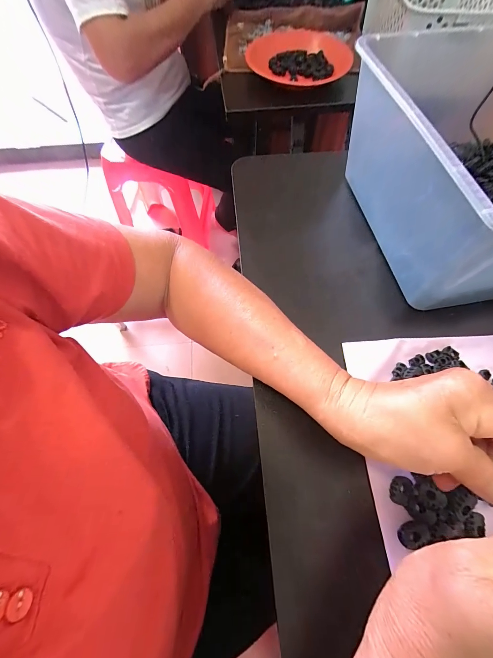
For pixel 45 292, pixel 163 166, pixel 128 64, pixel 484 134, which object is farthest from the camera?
pixel 163 166

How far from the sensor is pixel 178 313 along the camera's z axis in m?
0.273

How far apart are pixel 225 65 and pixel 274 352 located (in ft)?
2.211

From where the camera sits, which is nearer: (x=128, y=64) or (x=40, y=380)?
(x=40, y=380)

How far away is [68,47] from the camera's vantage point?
0.617 m

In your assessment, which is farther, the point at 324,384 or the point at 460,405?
the point at 324,384

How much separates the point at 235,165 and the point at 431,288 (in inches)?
13.33

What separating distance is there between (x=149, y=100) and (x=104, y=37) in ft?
0.744

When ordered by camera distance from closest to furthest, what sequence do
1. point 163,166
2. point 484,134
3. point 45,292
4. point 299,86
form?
point 45,292
point 484,134
point 299,86
point 163,166

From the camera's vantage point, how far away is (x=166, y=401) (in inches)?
15.40

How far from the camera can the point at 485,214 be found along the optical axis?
0.622 ft

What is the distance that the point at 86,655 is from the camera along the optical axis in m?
0.154

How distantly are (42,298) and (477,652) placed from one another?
28.3cm

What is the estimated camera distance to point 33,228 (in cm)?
17.4

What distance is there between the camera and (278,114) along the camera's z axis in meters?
0.581

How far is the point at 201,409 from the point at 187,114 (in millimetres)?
669

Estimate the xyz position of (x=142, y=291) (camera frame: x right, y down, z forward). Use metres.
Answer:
(-0.094, -0.034, 0.254)

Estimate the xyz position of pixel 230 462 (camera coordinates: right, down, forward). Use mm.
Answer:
(-21, 173, 363)

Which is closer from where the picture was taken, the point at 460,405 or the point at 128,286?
the point at 460,405

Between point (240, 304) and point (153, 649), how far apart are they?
0.266 metres

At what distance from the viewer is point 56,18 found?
587 mm

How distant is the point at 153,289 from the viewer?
260 millimetres

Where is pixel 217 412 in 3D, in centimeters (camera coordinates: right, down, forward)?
(-4.1, 11.6, 39.1)
